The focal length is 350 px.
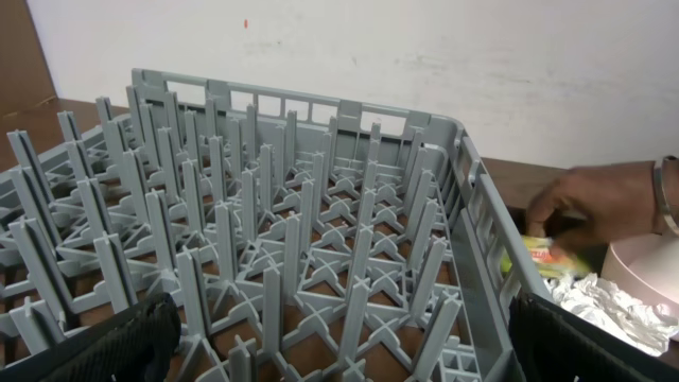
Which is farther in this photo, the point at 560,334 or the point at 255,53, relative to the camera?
the point at 255,53

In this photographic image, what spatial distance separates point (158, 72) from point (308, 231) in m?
0.339

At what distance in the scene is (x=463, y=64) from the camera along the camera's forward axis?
541mm

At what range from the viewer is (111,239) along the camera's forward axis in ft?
0.683

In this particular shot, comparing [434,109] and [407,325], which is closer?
[407,325]

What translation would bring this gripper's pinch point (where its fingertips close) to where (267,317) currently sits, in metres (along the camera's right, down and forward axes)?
(-0.047, 0.047, 0.126)

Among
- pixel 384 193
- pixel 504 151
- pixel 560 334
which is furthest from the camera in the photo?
pixel 504 151

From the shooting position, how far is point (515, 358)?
18.5cm

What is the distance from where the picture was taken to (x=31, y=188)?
264 millimetres

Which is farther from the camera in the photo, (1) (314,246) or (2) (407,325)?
(1) (314,246)

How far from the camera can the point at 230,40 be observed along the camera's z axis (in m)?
0.541

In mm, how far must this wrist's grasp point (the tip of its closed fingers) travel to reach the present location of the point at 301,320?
179

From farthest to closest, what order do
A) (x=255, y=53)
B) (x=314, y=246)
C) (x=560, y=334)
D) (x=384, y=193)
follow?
(x=255, y=53) > (x=384, y=193) > (x=314, y=246) > (x=560, y=334)

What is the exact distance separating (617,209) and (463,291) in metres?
0.181

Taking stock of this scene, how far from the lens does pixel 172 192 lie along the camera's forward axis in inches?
14.73

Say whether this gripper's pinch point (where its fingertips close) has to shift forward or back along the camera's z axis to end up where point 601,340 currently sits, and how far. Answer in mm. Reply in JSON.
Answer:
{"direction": "back", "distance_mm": 30}

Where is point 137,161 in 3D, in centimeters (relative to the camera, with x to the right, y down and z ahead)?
(-18.1, -2.7, 30.2)

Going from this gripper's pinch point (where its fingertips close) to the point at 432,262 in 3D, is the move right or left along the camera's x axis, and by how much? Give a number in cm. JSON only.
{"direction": "right", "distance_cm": 6.7}

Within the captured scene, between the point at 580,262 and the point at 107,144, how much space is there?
0.573 metres

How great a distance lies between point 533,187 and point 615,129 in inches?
8.15

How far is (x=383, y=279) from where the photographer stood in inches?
12.28

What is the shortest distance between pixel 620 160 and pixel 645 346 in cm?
44.1

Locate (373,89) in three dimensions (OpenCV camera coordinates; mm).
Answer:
(52, -169, 569)

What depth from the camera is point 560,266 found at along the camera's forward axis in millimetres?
371

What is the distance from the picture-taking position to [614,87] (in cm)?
55.0

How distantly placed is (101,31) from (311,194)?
1.651 feet

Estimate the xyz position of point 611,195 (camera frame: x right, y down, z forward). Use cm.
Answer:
(26.3, 0.4, 33.3)
